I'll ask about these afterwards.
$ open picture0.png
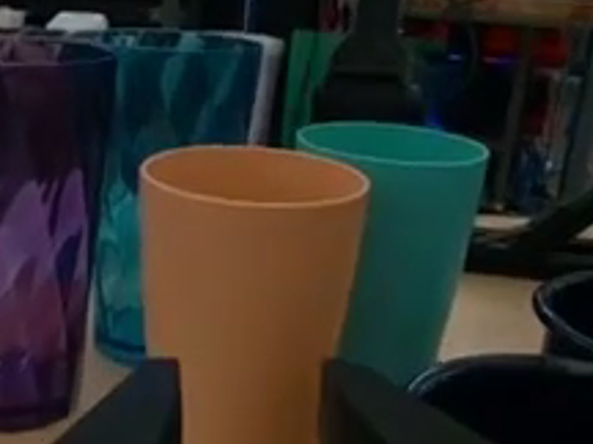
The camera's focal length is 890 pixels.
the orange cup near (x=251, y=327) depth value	28 cm.
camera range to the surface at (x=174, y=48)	43 cm.
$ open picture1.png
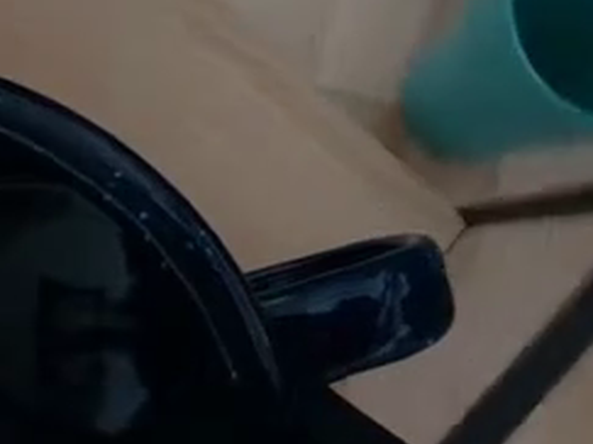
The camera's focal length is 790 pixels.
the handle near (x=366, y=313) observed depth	12 cm.
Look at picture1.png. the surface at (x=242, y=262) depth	31 cm.
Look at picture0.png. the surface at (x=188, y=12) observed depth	514 cm.
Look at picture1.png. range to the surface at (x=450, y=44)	31 cm.
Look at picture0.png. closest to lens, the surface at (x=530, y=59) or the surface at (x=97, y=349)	The surface at (x=97, y=349).
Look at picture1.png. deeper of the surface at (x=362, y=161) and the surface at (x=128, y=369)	The surface at (x=362, y=161).
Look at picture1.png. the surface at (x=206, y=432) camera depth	8 cm.
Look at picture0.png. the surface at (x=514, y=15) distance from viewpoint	251 cm.
